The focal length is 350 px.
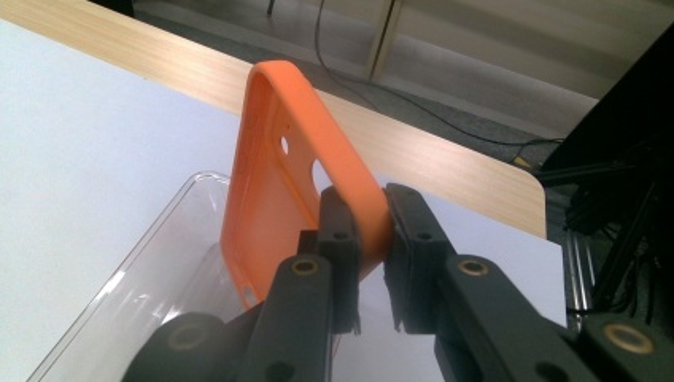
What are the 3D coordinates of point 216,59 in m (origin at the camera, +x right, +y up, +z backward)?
(-0.137, 0.149, -0.394)

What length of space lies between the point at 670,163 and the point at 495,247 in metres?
1.005

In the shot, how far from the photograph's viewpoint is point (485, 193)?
1.119 feet

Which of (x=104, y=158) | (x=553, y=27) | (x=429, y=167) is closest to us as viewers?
(x=104, y=158)

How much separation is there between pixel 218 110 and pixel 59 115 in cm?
12.4

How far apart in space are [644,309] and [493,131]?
81.5 centimetres

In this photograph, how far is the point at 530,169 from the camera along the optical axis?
4.594 ft

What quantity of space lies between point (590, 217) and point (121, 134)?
1371mm

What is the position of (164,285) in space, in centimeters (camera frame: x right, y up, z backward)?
(-10.2, -5.7, -20.5)

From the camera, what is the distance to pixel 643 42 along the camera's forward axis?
1102 mm

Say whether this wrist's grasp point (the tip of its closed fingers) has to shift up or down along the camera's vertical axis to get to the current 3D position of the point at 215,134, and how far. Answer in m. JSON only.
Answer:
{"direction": "up", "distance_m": 0.054}

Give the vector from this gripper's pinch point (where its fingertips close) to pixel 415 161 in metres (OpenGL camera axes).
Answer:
(0.071, 0.036, -0.238)

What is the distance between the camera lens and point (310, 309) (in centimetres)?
5.4

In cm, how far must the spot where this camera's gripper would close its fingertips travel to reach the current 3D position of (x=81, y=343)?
12.5

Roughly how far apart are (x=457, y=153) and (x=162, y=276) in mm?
300

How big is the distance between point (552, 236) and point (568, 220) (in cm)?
8.9

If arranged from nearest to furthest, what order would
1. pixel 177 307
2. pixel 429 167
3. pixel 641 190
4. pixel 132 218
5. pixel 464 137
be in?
pixel 177 307 → pixel 132 218 → pixel 429 167 → pixel 641 190 → pixel 464 137

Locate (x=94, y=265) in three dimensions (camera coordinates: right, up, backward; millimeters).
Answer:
(-152, -47, -215)

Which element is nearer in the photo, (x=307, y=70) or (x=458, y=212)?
(x=458, y=212)

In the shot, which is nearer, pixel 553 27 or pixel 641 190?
pixel 641 190

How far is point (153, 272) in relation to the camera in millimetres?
173

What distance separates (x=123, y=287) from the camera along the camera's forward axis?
5.89 inches

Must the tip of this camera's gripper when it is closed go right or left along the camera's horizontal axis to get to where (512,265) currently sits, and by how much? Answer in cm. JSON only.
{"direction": "right", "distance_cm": 12.9}

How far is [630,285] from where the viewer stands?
1.074 m

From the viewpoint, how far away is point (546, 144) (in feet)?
4.973

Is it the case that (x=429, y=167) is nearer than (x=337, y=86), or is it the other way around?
(x=429, y=167)

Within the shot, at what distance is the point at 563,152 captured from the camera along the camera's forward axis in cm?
115.0
